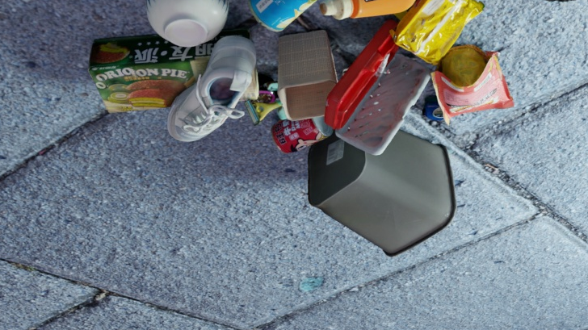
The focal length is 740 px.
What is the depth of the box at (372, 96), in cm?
112.1
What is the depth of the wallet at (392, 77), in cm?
125.4
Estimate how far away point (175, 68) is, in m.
1.117
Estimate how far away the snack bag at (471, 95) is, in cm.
125.5
